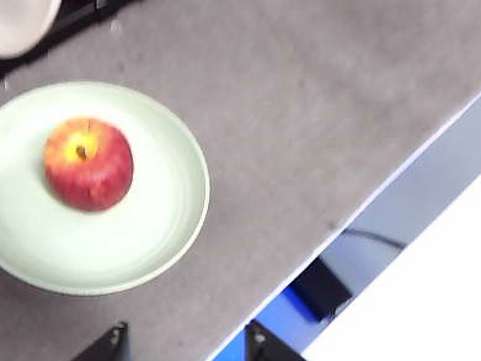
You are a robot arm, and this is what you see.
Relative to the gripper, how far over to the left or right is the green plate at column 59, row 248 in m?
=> Left by 0.102 metres.
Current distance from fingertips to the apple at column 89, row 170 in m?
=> 0.306 metres.
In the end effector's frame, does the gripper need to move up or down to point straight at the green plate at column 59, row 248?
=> Down.
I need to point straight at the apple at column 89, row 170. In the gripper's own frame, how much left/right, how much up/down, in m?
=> Left by 0.074 metres / down by 0.035 metres.
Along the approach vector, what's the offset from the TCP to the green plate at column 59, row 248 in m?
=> 0.298 metres.
